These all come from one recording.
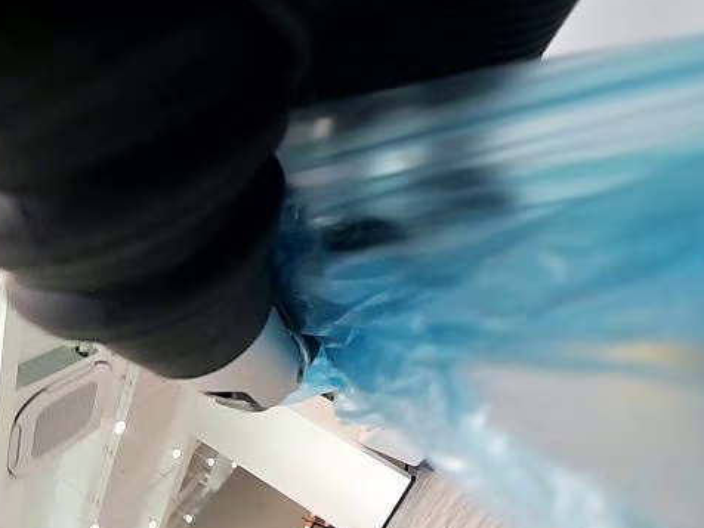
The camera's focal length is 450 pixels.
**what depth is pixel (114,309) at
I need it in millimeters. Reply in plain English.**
Roughly 68 millimeters from the viewpoint.

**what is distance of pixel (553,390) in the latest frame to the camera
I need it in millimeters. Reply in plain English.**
That's 221 millimeters.

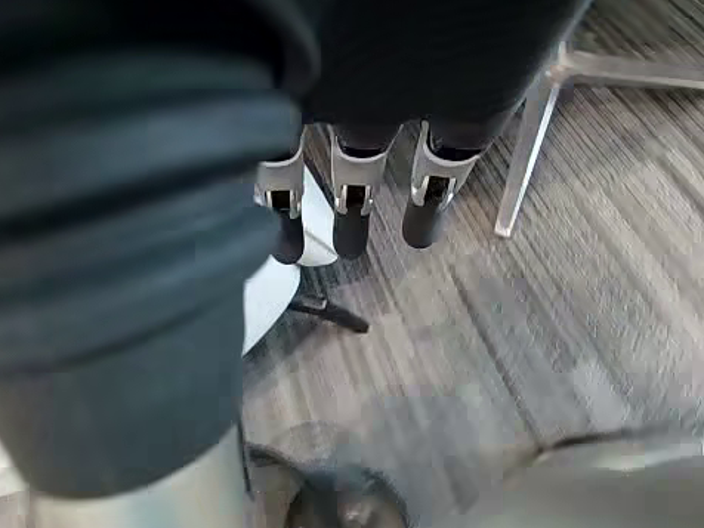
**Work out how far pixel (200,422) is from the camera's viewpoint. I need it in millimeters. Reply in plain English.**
59 millimeters or so.

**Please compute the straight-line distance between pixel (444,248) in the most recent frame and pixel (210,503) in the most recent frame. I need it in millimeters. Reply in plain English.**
I get 654 millimeters.

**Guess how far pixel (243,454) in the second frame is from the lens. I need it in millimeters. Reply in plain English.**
Depth: 75 millimeters.

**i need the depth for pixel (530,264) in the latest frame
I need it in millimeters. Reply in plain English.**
Looks like 628 millimeters.

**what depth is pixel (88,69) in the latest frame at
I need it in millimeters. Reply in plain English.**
Approximately 42 millimeters.

